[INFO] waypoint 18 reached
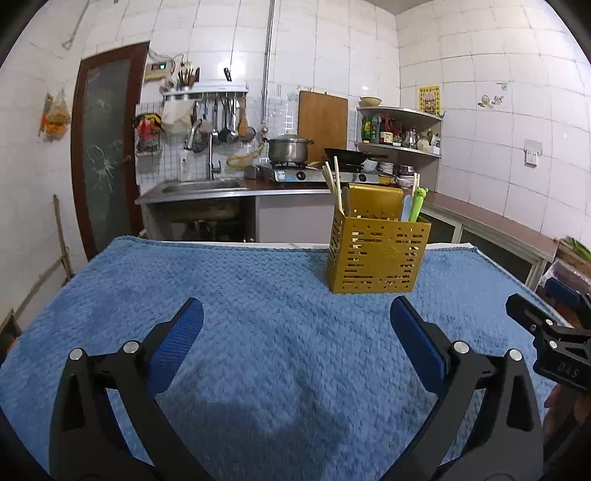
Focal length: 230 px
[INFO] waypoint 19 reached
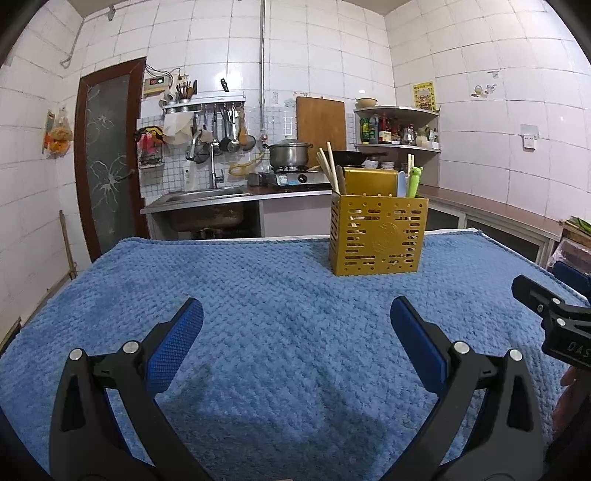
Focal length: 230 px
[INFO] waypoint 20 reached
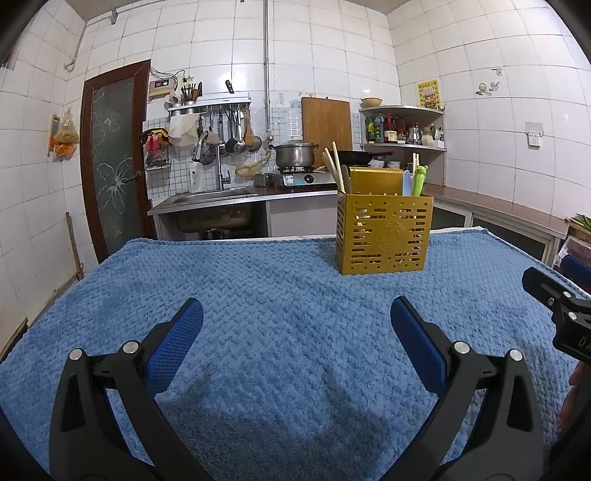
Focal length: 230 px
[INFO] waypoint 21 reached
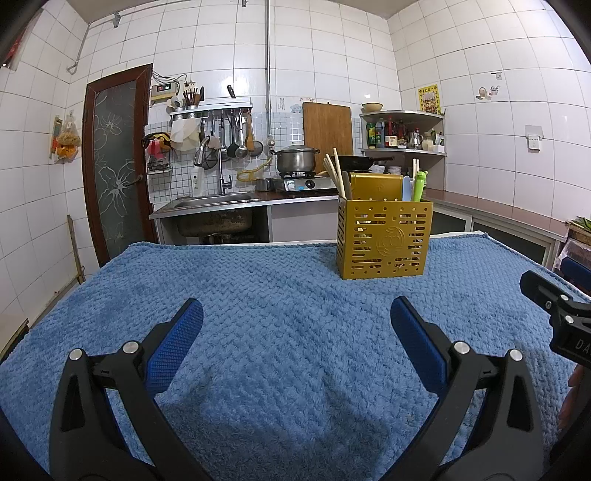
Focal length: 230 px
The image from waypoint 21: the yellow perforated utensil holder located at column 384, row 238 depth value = 34 cm.
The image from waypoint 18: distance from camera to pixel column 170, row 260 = 41 cm.
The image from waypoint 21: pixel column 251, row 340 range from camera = 23 cm.
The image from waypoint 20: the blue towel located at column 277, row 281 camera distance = 34 cm.
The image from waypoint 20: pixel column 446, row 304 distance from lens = 25 cm.
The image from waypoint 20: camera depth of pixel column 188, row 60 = 120 cm.
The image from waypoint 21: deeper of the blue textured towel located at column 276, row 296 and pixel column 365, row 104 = Pixel column 365, row 104.
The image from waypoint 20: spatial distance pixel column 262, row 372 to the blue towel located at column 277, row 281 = 17 cm.
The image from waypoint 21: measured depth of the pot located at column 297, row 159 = 131 cm.
